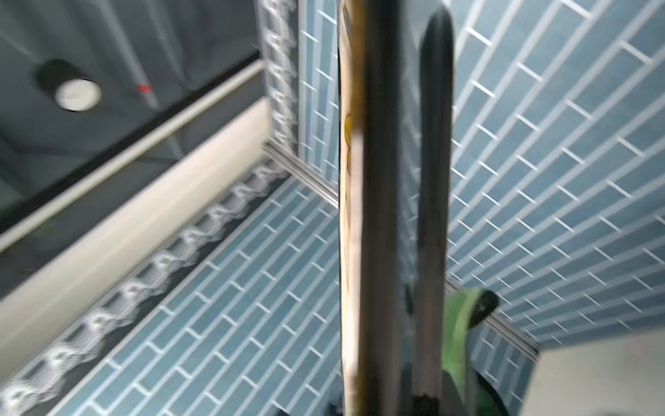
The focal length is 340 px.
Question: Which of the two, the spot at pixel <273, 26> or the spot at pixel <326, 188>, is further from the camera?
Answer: The spot at pixel <326, 188> is further away.

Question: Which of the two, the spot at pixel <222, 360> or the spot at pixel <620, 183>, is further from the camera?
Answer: The spot at pixel <222, 360> is further away.

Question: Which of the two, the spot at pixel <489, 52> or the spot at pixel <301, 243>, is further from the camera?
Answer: The spot at pixel <301, 243> is further away.

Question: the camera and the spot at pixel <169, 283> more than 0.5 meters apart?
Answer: yes

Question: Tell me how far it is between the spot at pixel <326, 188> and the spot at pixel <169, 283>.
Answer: Straight line: 0.420 meters.

